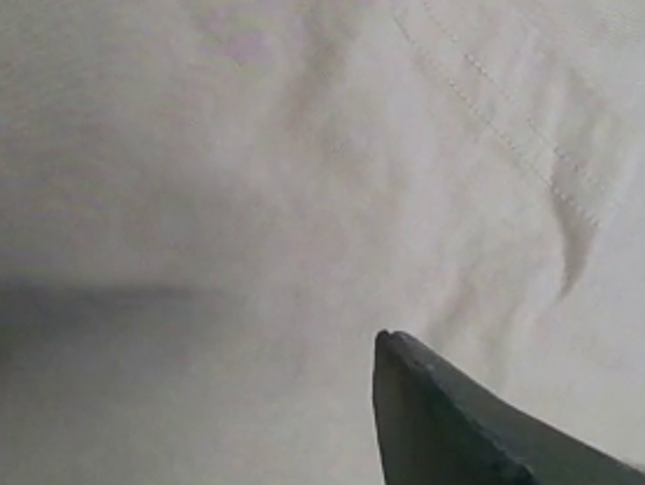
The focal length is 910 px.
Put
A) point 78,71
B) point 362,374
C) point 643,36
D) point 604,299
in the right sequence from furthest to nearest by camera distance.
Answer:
point 604,299, point 643,36, point 362,374, point 78,71

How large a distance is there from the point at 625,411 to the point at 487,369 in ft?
0.224

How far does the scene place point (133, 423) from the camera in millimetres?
173

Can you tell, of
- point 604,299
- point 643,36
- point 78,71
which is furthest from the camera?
point 604,299

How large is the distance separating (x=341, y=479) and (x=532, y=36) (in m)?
0.109

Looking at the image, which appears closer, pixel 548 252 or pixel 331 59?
pixel 331 59

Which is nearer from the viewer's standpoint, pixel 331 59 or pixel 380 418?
pixel 380 418

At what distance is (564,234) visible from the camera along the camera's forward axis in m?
0.236

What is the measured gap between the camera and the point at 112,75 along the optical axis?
0.148 m

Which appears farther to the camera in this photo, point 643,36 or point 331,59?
point 643,36

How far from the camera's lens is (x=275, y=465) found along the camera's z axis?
0.653 feet

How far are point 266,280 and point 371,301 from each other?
3.0 cm

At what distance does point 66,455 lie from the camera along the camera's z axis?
166 millimetres

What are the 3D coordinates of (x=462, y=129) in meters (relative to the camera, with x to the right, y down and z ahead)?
(0.030, -0.025, 0.202)

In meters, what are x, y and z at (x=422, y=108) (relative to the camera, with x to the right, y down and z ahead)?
(0.021, -0.028, 0.194)

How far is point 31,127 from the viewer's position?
0.467 feet

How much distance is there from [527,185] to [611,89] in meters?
0.034

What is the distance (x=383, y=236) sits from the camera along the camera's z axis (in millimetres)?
198

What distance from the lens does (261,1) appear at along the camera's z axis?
0.531 feet

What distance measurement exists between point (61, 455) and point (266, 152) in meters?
0.068

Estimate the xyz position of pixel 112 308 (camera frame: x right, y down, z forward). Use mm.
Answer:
(-38, 12, 162)

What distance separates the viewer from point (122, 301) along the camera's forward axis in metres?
0.163
